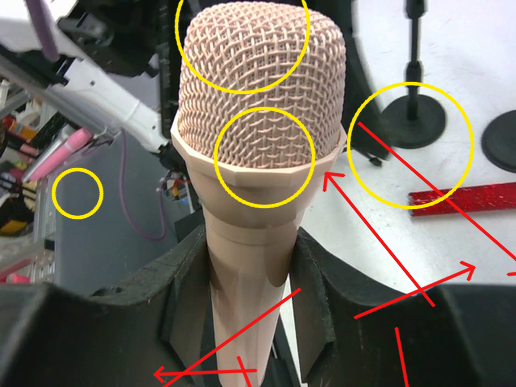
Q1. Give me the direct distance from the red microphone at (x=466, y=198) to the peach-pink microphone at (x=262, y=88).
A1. 49.9 cm

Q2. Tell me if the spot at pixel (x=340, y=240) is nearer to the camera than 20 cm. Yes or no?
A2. No

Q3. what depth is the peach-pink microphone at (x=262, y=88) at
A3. 7.0 cm

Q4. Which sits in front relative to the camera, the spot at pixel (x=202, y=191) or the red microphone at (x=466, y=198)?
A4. The spot at pixel (x=202, y=191)

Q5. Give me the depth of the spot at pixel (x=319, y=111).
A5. 7.5 cm

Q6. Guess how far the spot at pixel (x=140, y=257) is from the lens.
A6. 70.3 cm

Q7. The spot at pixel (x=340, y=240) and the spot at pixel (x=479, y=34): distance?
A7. 47.0 cm

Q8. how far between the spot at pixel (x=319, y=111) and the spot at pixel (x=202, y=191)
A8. 3.8 cm

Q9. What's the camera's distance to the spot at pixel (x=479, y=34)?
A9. 58.9 cm

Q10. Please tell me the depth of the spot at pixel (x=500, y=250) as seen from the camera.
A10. 44.9 cm

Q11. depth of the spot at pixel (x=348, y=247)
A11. 53.5 cm

